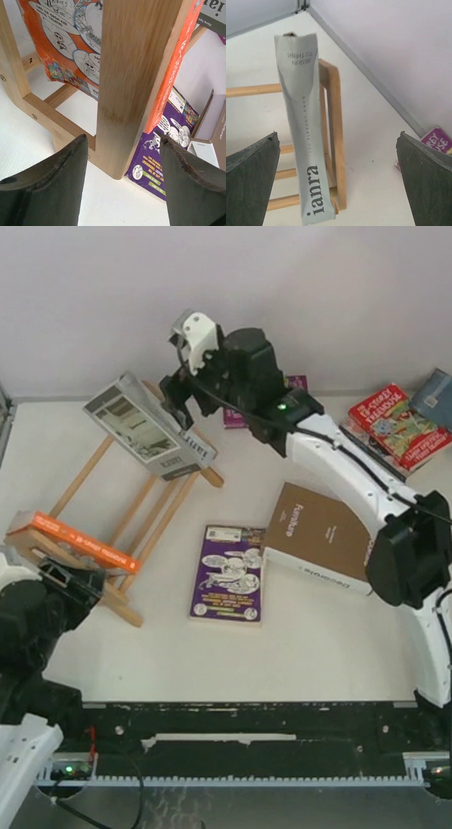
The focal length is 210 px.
> how far away is the surface at x=144, y=152 from the orange book near x=63, y=38
Options: 40.7 centimetres | 23.6 centimetres | 70.3 centimetres | 121.3 centimetres
23.6 centimetres
> Quick one: depth of the orange book near x=63, y=38?
Options: 16.8 centimetres | 11.0 centimetres
16.8 centimetres
> Estimate the distance from the camera to the surface at x=69, y=132.
Options: 29.6 centimetres | 19.3 centimetres | 45.4 centimetres
19.3 centimetres
> What's the camera's distance to the surface at x=96, y=94?
Options: 11.4 centimetres | 21.8 centimetres
21.8 centimetres
> Order the surface at x=144, y=152 and the surface at x=217, y=74 by distance to the camera: which is closest?
Options: the surface at x=217, y=74 | the surface at x=144, y=152
the surface at x=144, y=152
